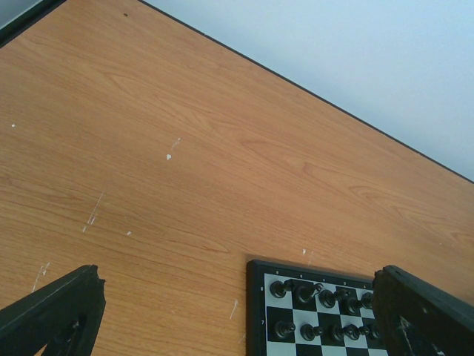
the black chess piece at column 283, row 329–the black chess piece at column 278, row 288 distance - 3.8 cm.
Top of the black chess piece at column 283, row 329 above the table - 2.4 cm.
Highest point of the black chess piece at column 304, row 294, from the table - 2.7 cm.
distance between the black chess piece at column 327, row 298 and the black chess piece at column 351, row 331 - 4.1 cm.
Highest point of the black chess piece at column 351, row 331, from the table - 2.3 cm.
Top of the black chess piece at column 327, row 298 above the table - 2.3 cm.
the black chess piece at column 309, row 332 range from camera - 28.8 cm.
